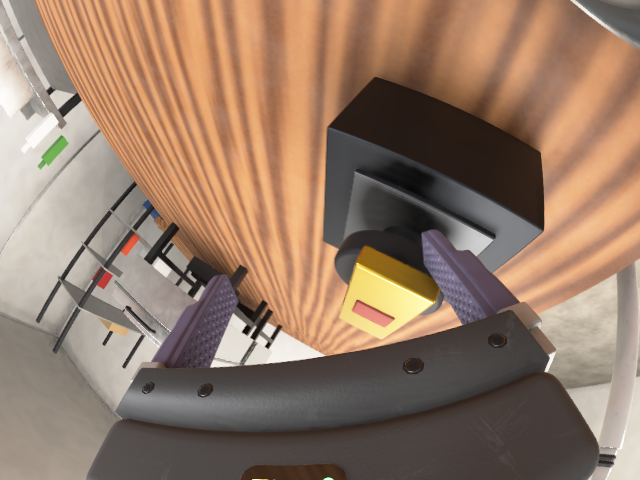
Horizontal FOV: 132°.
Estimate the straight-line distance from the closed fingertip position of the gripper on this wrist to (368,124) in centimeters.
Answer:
10.1

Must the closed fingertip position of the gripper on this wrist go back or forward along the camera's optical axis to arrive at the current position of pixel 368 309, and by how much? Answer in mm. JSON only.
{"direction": "forward", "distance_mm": 32}

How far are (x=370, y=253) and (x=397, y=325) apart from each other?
7.5 cm

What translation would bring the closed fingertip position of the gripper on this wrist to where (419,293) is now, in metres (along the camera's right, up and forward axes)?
(0.049, -0.011, -0.017)

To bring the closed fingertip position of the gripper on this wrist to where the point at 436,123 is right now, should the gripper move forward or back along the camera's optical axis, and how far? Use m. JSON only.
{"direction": "forward", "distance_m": 0.027}

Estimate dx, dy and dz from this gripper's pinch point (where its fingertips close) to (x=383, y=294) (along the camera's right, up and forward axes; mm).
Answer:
(34, -15, 4)

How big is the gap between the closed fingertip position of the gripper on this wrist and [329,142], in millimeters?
89

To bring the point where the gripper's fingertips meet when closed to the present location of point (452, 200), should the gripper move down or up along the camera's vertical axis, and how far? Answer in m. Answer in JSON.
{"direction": "up", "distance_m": 0.042}

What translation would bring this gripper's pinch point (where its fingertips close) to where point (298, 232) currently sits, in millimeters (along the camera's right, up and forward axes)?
(-45, 31, 397)

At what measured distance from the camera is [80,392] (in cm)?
224.8

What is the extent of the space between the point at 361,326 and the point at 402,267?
0.117m

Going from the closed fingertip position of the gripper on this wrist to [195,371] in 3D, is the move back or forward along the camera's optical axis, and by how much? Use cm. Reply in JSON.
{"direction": "back", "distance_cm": 8.6}

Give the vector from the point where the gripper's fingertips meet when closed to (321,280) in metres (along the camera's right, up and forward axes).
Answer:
(0.001, -0.088, 0.562)

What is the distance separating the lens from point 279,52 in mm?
231

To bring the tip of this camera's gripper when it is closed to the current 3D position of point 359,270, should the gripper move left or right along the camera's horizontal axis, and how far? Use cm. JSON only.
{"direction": "right", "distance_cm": 1.9}

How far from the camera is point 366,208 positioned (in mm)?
212

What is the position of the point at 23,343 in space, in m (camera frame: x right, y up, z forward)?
(-3.823, -1.335, 1.906)

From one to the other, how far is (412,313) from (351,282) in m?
0.042

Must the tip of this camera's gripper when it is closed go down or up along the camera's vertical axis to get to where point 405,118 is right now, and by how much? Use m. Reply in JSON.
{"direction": "up", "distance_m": 0.103}

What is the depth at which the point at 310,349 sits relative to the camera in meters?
3.020
